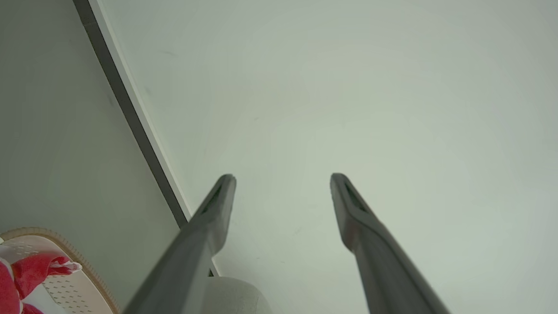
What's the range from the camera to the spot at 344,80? About 23.2 inches
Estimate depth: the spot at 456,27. About 20.3 inches
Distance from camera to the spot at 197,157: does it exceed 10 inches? Yes
